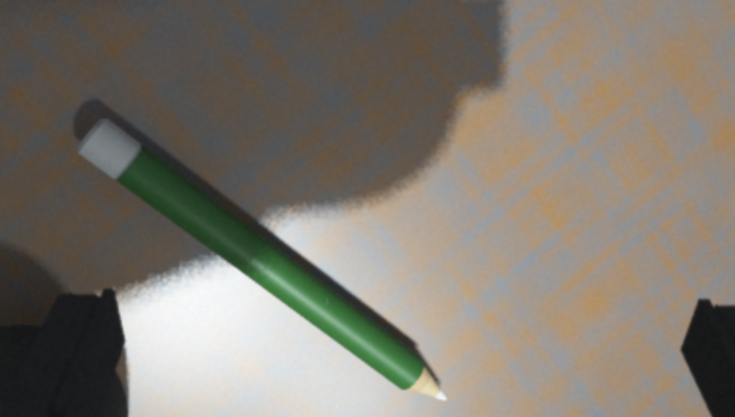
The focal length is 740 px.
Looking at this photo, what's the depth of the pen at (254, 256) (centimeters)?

17.8 centimeters.

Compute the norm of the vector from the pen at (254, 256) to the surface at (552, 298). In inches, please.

~3.4 inches

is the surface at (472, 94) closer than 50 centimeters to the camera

Yes

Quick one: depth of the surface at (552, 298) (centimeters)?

21.1 centimeters.

